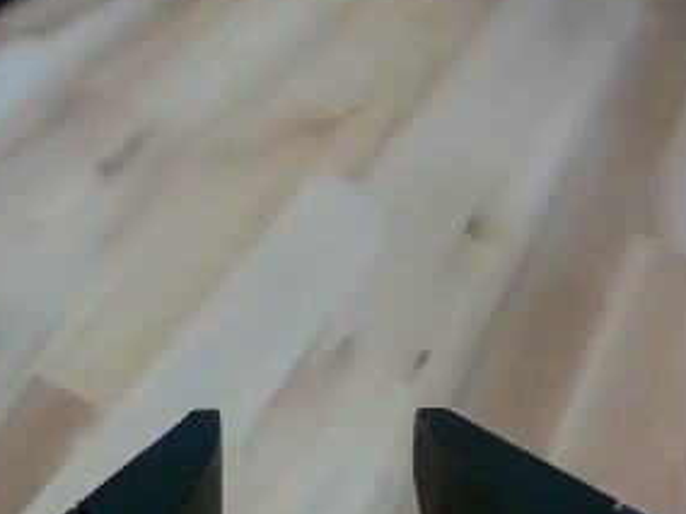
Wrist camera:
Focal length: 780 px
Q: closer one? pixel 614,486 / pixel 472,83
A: pixel 614,486
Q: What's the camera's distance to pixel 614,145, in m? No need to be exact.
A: 0.38
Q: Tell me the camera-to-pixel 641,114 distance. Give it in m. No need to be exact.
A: 0.40
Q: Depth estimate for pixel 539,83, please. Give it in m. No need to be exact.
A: 0.41
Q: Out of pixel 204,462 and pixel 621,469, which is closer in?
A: pixel 204,462
